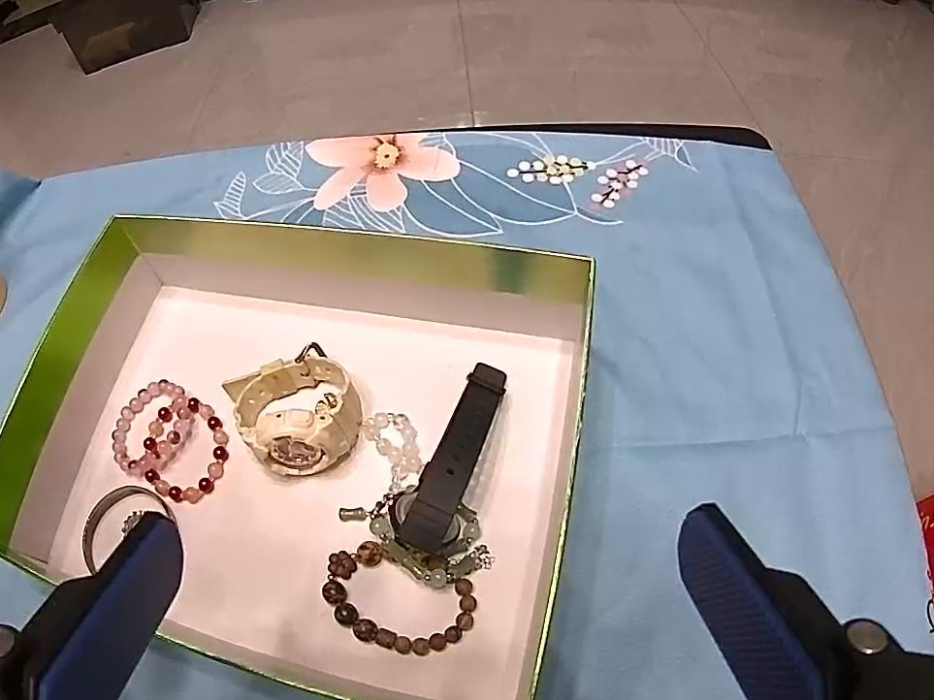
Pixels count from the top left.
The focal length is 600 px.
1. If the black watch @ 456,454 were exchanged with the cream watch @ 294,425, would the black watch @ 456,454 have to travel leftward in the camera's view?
yes
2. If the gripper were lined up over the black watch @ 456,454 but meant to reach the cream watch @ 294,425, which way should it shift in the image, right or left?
left
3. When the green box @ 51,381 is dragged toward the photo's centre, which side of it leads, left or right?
right
